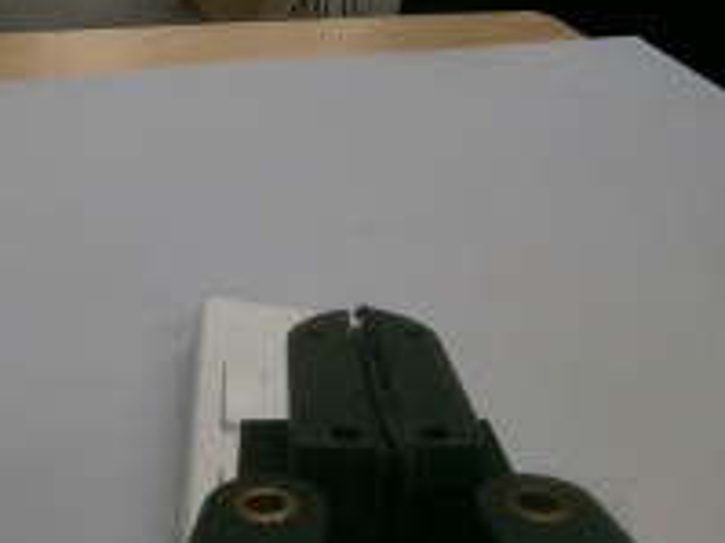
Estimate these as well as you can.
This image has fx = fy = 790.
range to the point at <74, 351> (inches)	11.0
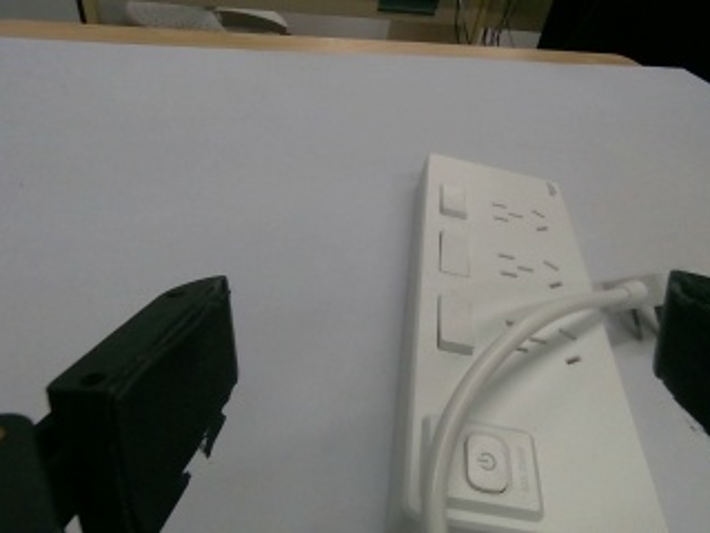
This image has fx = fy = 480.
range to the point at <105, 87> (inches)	13.3
